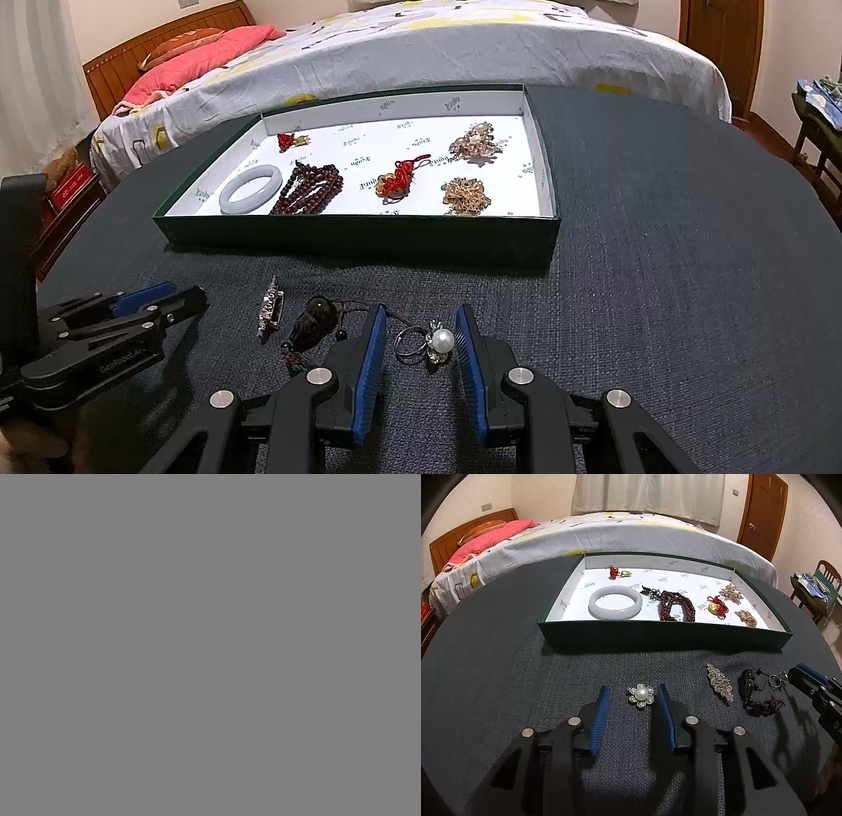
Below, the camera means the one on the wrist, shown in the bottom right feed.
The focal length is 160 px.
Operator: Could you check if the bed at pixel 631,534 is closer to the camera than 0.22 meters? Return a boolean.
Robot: False
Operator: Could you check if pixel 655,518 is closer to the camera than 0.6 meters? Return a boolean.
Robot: False
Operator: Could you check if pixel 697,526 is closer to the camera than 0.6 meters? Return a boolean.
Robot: False
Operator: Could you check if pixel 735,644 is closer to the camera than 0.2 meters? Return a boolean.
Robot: True
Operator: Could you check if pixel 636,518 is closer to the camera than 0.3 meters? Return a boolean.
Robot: False
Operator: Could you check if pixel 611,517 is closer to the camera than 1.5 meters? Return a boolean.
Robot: True
